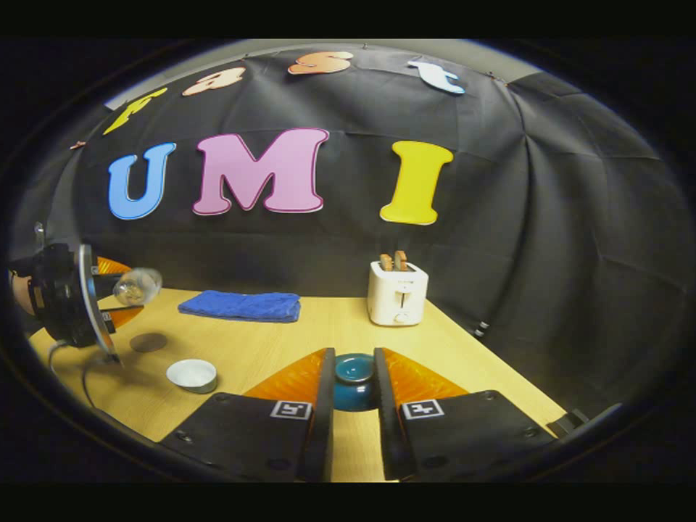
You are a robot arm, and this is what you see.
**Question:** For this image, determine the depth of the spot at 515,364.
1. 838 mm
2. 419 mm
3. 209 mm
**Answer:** 2

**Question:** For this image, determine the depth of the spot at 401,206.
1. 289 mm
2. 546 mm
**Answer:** 2

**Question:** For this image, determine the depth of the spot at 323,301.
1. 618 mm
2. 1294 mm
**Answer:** 1

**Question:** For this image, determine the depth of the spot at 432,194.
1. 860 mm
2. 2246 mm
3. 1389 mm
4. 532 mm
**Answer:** 4

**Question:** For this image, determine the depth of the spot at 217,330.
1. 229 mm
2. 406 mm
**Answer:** 2

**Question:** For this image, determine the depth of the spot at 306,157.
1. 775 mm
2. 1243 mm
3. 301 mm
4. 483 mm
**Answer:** 4

